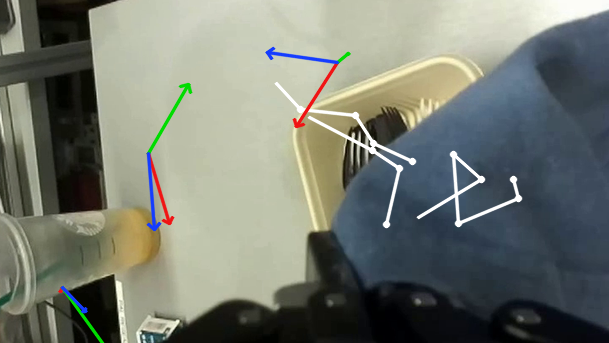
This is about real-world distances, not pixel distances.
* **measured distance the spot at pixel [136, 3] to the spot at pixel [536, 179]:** 600 millimeters.
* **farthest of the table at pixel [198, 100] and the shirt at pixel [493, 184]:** The table.
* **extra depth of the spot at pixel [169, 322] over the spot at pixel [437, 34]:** 244 millimeters.
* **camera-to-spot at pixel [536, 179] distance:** 167 millimeters.
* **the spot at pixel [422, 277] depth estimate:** 170 millimeters.
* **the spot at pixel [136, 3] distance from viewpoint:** 679 millimeters.
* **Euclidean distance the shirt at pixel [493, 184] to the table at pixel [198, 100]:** 502 millimeters.
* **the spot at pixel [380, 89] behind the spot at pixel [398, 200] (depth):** 269 millimeters.
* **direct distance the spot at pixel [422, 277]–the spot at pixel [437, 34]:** 319 millimeters.
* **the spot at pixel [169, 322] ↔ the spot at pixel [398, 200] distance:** 587 millimeters.
